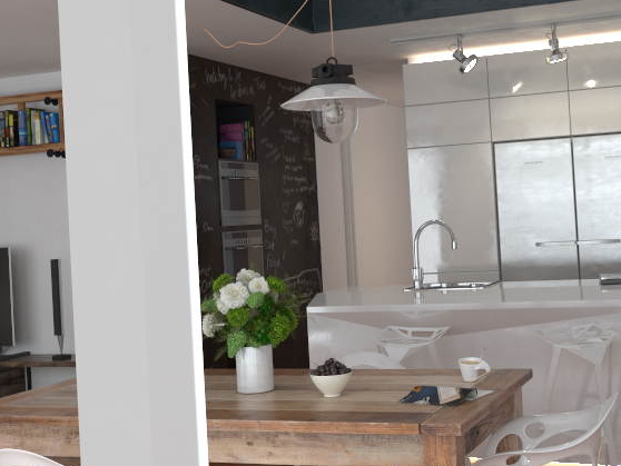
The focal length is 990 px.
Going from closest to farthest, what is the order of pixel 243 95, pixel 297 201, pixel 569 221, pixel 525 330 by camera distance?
pixel 525 330, pixel 569 221, pixel 243 95, pixel 297 201

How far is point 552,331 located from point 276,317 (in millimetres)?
1735

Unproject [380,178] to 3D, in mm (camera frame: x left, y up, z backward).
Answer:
(-703, 550, -9921)

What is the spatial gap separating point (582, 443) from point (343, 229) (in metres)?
6.23

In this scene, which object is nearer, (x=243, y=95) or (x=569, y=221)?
(x=569, y=221)

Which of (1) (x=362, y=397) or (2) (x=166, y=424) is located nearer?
(2) (x=166, y=424)

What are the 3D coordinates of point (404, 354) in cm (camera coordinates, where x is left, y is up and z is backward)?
(-46, -60, -486)

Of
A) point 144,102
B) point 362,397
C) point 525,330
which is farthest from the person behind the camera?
point 525,330

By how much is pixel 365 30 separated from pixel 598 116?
1740 millimetres

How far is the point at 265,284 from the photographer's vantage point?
3.56m

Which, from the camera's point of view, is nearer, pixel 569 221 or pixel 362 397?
pixel 362 397

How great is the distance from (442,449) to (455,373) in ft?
2.81

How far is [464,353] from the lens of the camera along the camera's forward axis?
515 centimetres

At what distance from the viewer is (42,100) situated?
23.4ft

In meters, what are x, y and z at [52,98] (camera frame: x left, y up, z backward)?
(1.79, 0.94, -7.06)

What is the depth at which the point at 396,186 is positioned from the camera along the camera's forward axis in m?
10.4

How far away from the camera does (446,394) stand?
125 inches

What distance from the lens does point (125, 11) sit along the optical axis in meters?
1.02

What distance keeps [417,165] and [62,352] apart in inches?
113

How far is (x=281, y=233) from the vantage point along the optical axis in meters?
7.84

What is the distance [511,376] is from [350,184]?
19.1 ft

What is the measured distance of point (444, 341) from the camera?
5.20 metres

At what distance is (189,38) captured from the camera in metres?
6.15
